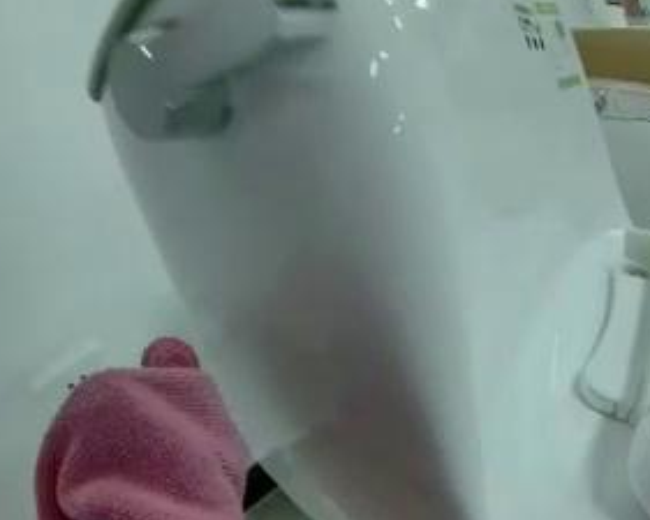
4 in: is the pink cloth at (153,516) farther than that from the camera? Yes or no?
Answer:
no
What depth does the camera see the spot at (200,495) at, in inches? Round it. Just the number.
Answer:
3
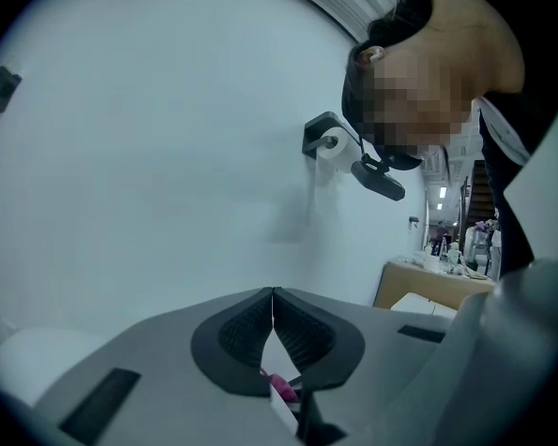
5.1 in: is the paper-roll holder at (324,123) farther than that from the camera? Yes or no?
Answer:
yes
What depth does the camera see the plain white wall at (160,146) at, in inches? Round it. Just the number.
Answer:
8
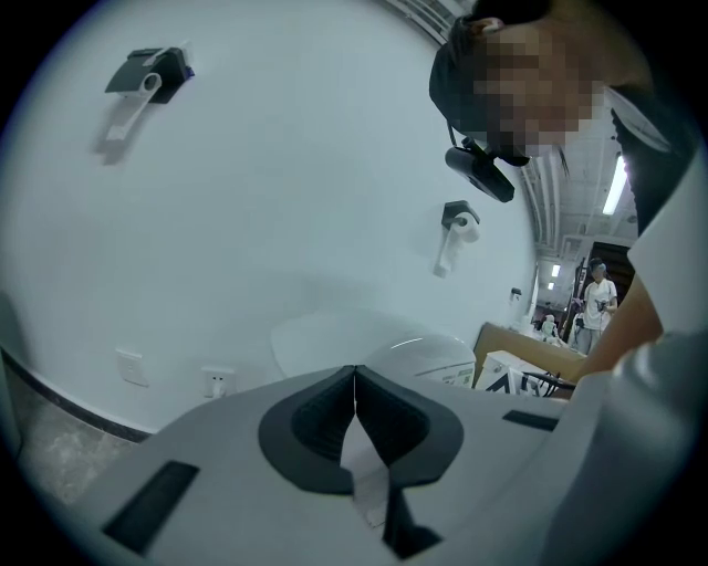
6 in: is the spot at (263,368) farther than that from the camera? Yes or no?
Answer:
yes
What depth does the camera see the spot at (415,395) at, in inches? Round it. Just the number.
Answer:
3
